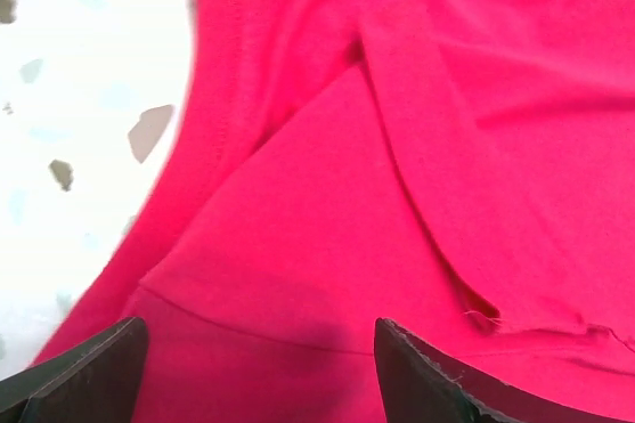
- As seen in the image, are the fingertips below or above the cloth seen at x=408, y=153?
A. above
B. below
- B
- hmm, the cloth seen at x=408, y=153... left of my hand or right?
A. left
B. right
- B
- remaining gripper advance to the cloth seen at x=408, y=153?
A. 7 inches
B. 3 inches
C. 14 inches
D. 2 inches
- B
